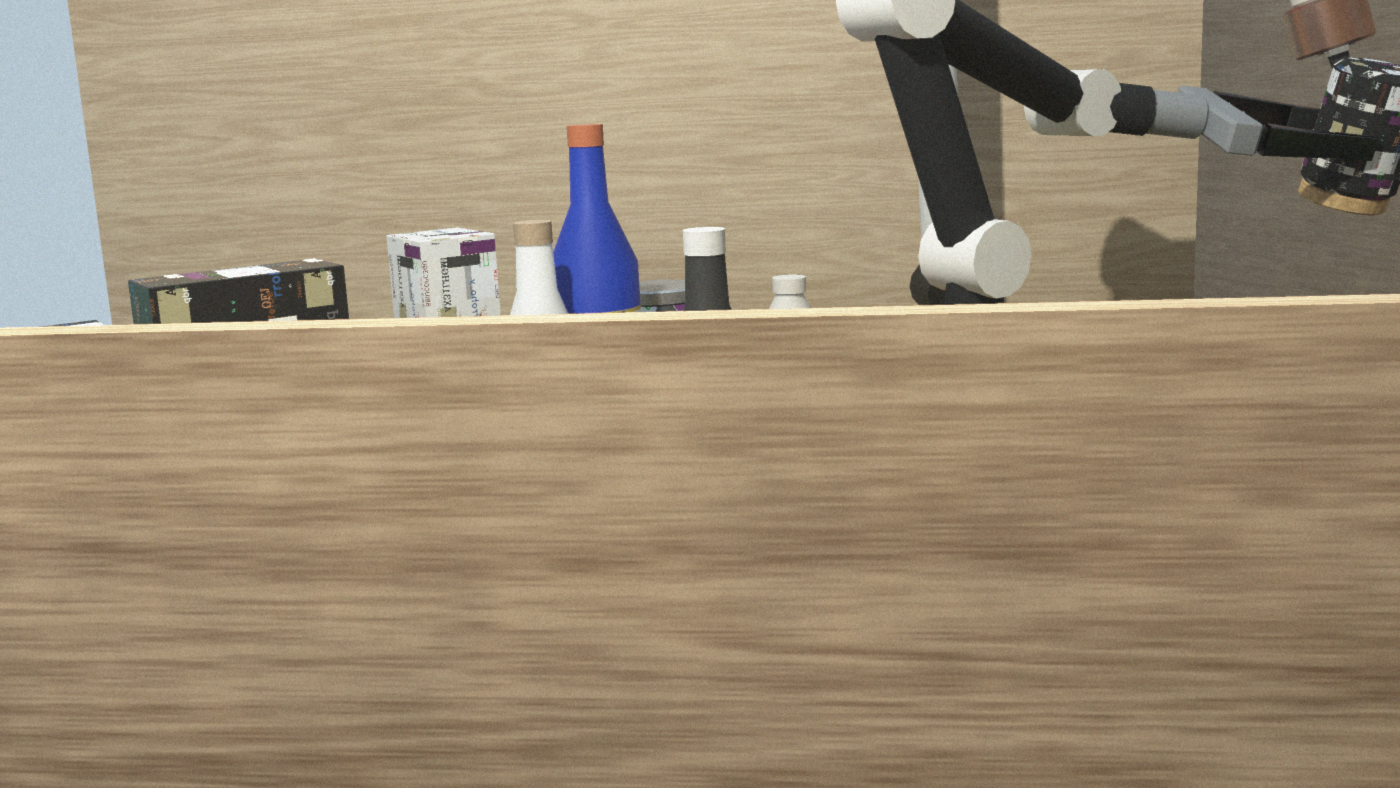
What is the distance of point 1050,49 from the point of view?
156.8 centimetres

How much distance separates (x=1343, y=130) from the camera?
1.33 m

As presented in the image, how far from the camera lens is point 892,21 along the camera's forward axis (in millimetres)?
1028

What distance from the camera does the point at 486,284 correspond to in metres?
1.28

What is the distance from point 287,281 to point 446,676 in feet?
1.94

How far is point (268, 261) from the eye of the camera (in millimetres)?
1731

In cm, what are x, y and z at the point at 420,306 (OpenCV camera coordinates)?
(-24.6, -7.7, 126.2)

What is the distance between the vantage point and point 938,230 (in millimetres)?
1121

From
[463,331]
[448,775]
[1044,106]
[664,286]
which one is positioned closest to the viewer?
[463,331]

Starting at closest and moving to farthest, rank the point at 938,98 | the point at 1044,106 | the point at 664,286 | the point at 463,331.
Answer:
the point at 463,331 < the point at 938,98 < the point at 1044,106 < the point at 664,286

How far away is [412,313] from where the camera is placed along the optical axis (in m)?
1.28

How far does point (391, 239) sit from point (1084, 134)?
63.6 centimetres

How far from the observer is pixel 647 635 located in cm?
62.1

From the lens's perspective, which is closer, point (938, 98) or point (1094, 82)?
point (938, 98)

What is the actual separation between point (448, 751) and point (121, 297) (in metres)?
1.30

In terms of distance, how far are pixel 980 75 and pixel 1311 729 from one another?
27.52 inches

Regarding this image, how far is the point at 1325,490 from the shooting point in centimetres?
57.2

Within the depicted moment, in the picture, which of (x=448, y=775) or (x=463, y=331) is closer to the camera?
(x=463, y=331)

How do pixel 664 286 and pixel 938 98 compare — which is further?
pixel 664 286

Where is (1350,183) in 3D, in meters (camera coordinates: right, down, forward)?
(0.606, -0.196, 1.338)

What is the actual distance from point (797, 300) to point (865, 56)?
0.44 m

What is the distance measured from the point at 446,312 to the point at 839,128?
22.20 inches

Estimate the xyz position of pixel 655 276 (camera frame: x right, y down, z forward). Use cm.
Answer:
(-5.2, -13.7, 167.8)
